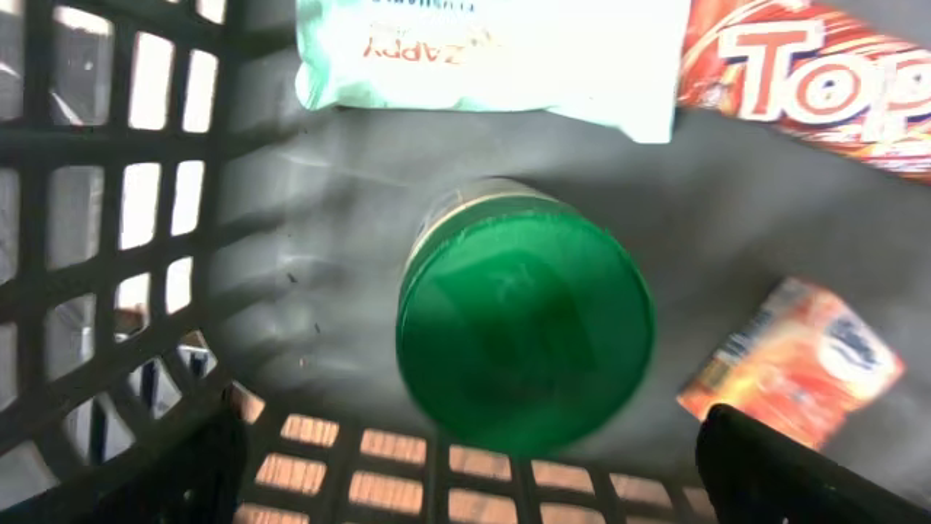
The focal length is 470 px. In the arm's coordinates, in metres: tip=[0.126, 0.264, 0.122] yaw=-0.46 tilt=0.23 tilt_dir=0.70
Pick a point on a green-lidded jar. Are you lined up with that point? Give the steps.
Green-lidded jar: at (524, 329)
Going straight down, the gripper lands at: (458, 381)
Offset right in the picture ≈ 0.016 m
Offset up in the picture ≈ 0.013 m
Picture right, in the arm's axes = (cos(yaw), sin(yaw)) = (cos(-0.46), sin(-0.46)) = (0.896, -0.444)
Picture up, in the arm's axes = (-sin(yaw), cos(yaw)) = (0.444, 0.896)
Move = offset right × picture right + offset up × picture up = 0.016 × (0.896, -0.444) + 0.013 × (0.444, 0.896) = (0.020, 0.005) m
Goal = tip + move = (0.126, 0.264) + (0.020, 0.005) = (0.146, 0.269) m
Distance to move = √(0.020² + 0.005²) = 0.021 m
Lined up (within 0.02 m)? 0.021 ≥ 0.02, so no
